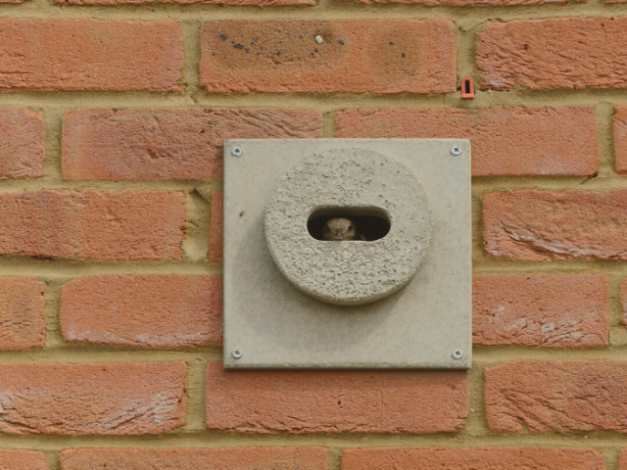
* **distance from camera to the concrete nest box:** 96.2 cm.
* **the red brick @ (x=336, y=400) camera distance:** 98.0 cm.
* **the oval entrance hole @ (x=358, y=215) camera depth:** 100.2 cm.
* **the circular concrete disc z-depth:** 96.2 cm.
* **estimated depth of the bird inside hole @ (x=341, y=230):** 97.6 cm.
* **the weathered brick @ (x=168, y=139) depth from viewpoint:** 101.4 cm.
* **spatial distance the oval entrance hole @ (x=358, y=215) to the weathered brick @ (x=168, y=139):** 17.2 cm.
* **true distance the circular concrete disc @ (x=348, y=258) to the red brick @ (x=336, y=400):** 11.8 cm.
